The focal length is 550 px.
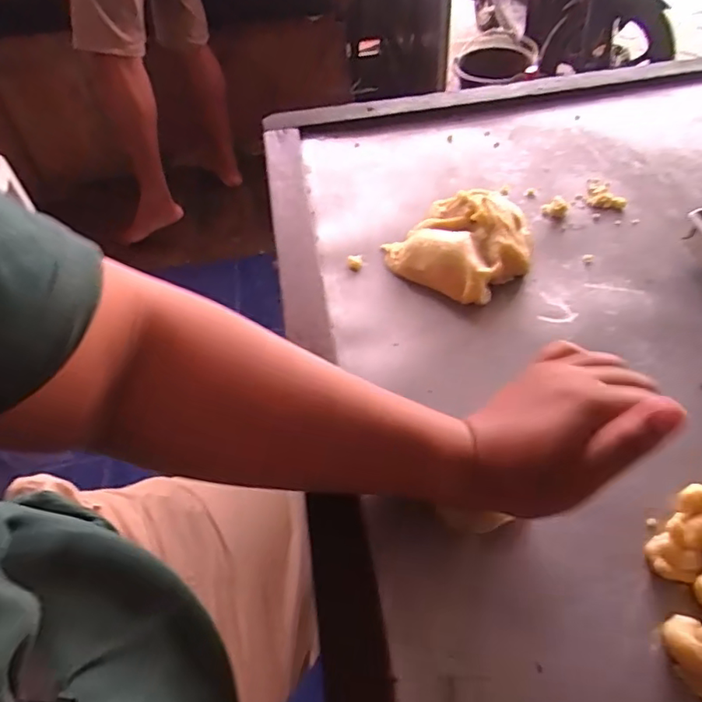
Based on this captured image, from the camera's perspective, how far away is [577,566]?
1.082ft

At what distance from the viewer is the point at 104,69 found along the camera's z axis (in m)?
1.35

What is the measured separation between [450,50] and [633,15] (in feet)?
2.68

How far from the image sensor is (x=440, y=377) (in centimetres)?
42.1

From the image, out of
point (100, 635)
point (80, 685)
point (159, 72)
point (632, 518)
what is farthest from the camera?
point (159, 72)

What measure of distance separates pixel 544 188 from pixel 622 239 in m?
0.10

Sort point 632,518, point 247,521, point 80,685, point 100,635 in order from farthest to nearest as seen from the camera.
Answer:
point 247,521 → point 632,518 → point 100,635 → point 80,685

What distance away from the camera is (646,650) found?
0.31 m

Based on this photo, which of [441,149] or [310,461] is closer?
[310,461]

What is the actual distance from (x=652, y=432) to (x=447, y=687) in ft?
0.57

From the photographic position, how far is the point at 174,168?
70.23 inches

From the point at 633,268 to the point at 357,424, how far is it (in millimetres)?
325

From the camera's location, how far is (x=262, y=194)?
1.77m

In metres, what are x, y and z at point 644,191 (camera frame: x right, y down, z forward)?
(0.291, -0.158, 0.547)

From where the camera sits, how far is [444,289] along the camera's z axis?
1.546ft

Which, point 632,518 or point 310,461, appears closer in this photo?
point 310,461

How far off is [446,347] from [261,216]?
1502 millimetres

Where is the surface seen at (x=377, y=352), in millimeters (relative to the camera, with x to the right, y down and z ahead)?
(22, 2, 445)

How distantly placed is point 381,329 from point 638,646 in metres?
0.27

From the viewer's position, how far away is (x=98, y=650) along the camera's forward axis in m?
0.24

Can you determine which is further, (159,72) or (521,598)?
(159,72)

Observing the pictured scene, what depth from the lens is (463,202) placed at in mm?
508

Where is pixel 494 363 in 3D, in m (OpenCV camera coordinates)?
(0.110, 0.009, 0.422)
